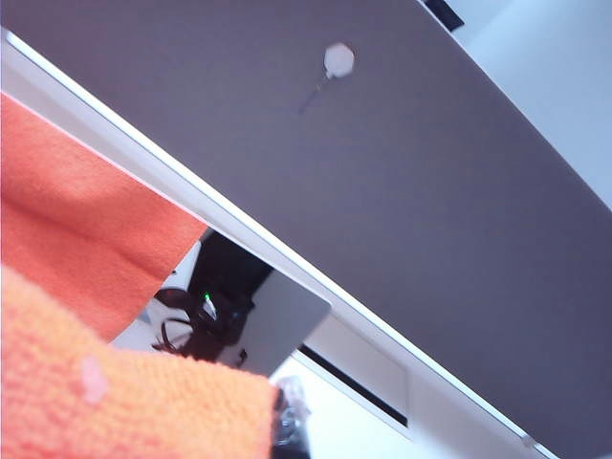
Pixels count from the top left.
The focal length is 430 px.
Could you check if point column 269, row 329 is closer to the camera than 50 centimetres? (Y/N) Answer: Y
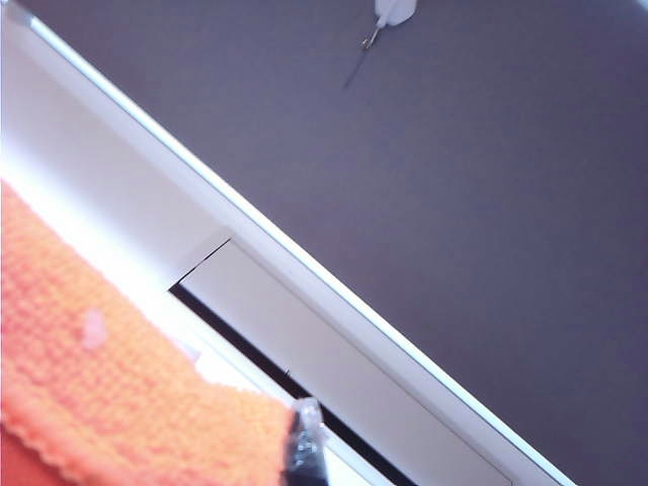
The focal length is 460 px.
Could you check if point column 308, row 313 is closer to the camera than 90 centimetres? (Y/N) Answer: Y
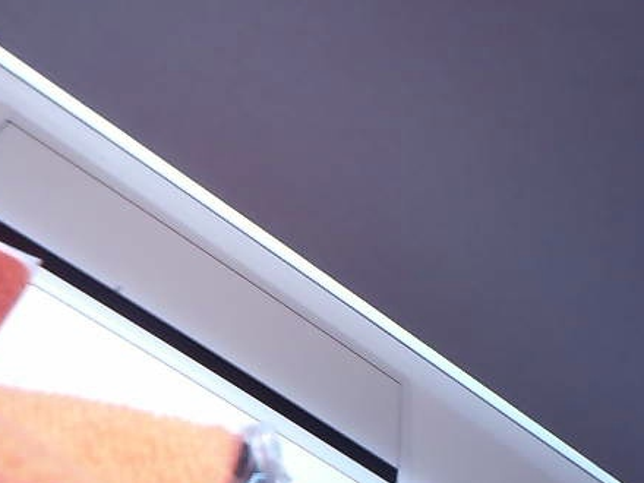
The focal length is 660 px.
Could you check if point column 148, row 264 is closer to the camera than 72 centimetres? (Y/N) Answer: Y
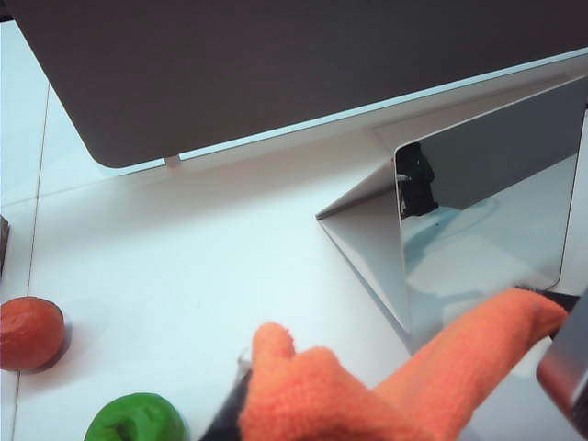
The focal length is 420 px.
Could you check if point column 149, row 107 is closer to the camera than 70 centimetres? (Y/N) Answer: Y
